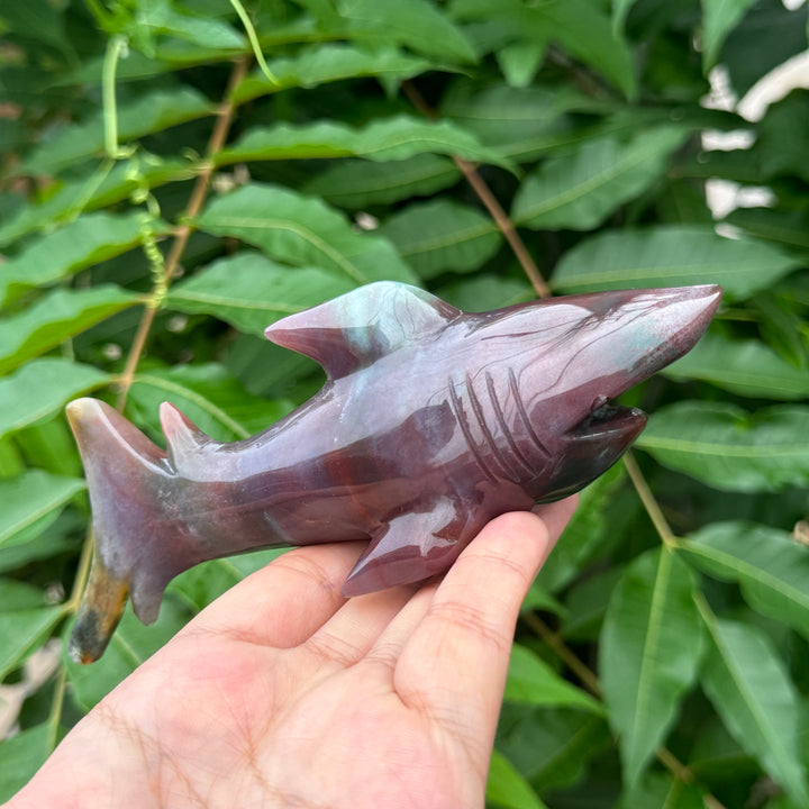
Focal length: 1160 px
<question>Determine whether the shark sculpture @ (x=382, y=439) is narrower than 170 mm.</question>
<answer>Yes.</answer>
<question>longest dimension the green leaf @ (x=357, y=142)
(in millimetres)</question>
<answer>88</answer>
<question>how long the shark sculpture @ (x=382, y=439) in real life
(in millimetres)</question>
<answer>177</answer>
